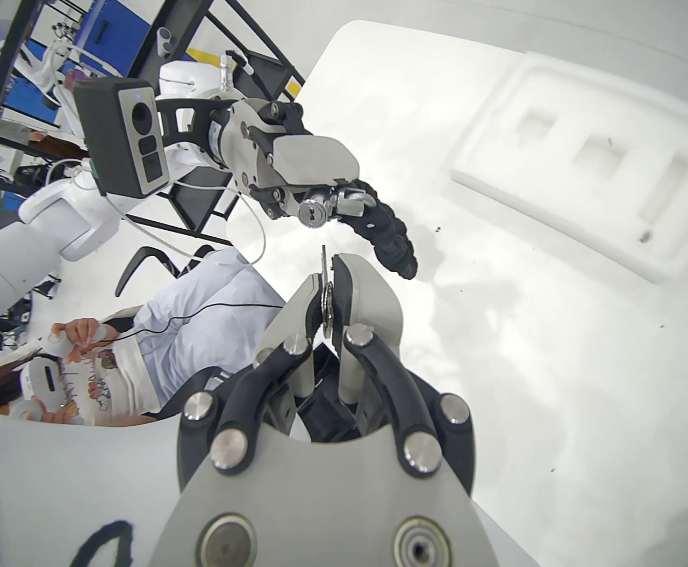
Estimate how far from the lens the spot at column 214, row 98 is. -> 22.9 cm
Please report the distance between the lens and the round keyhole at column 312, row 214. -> 15.6 cm
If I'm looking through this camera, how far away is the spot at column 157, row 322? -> 78.5 cm
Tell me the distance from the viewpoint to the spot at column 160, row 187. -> 18.1 cm
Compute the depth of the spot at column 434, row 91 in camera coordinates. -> 45.2 cm
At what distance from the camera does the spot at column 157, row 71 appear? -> 74.9 cm
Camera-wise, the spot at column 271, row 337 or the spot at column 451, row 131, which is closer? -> the spot at column 271, row 337
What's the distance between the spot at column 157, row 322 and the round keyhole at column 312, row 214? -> 84.7 cm
